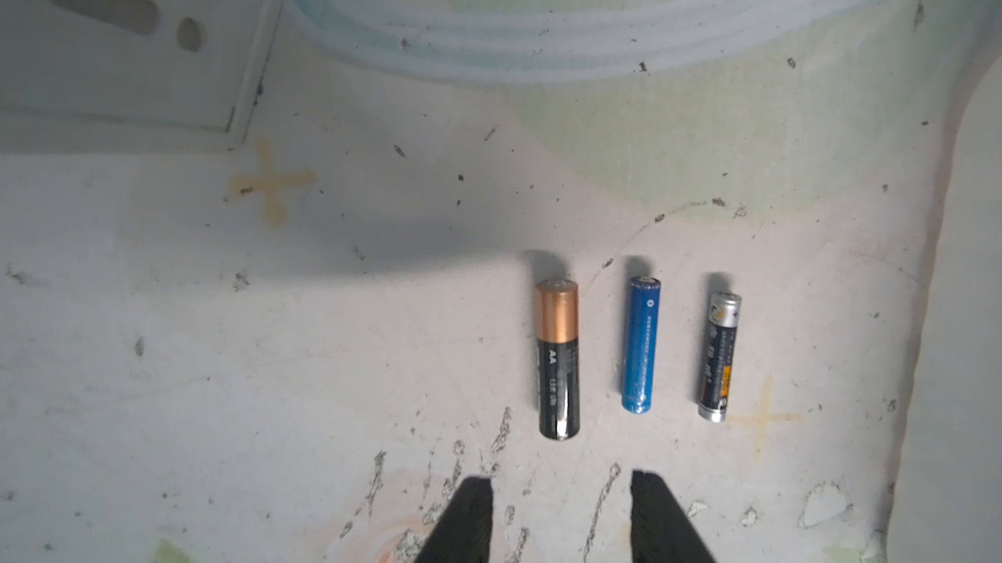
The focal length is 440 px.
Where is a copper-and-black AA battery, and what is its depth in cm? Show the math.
Location: (555, 292)
Endpoints: (556, 279), (559, 440)
Apparent size = sqrt((559 - 556)^2 + (440 - 279)^2) = 161 px
True size ≈ 5.0 cm
Distance = focal length * true size / apparent size = 440 * 5.0 / 161 = 13.7 cm
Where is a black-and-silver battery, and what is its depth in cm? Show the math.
Location: (725, 303)
Endpoints: (709, 419), (726, 291)
Apparent size = sqrt((726 - 709)^2 + (419 - 291)^2) = 129 px
True size ≈ 4.4 cm
Distance = focal length * true size / apparent size = 440 * 4.4 / 129 = 15.0 cm
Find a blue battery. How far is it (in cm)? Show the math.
Location: (646, 287)
Endpoints: (636, 413), (645, 277)
Apparent size = sqrt((645 - 636)^2 + (413 - 277)^2) = 136 px
True size ≈ 4.5 cm
Distance = focal length * true size / apparent size = 440 * 4.5 / 136 = 14.6 cm
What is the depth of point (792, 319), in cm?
16.1
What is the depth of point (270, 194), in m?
0.133
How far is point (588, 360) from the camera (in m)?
0.155
